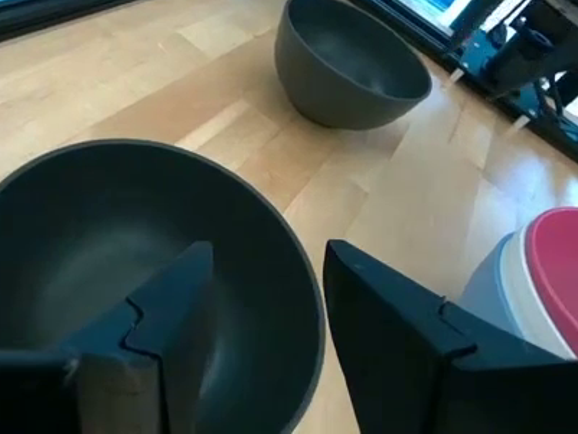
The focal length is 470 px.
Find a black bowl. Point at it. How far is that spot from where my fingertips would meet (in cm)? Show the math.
Where the fingertips would meet: at (268, 261), depth ≈ 11.0 cm
Black bowl: at (356, 56), depth ≈ 49.1 cm
Forward = object depth − fingertip depth = 49.1 − 11.0 = 38.1 cm
Right of the fingertips ≈ 12.9 cm
Down from the fingertips ≈ -14.8 cm
Straight-line distance = √(forward² + right² + down²) = √(38.1² + 12.9² + (-14.8)²) = 42.9 cm
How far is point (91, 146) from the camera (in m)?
0.220
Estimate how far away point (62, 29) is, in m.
0.392
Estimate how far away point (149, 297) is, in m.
0.074
